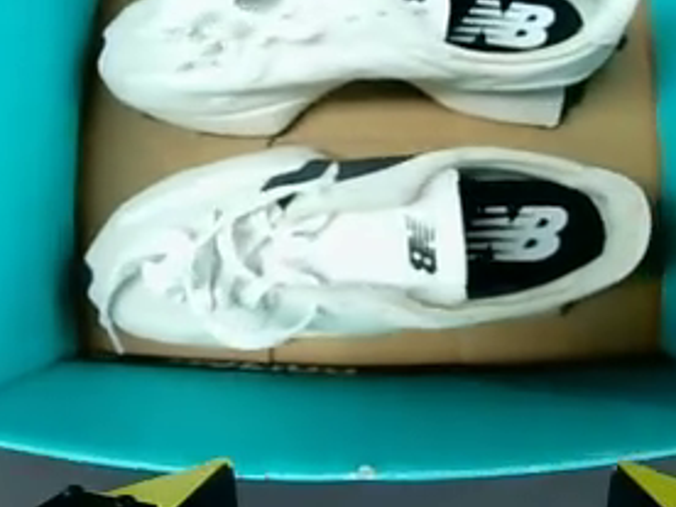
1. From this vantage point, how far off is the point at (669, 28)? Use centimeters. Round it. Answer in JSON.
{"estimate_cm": 26}
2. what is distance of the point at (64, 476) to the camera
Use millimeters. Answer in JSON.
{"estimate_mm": 332}
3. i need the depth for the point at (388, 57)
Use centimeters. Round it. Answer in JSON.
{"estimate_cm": 22}
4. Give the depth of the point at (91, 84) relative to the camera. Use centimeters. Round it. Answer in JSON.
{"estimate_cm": 32}
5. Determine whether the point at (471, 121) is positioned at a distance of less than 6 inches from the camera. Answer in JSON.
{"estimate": false}
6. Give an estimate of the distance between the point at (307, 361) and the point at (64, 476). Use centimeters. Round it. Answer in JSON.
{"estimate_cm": 22}
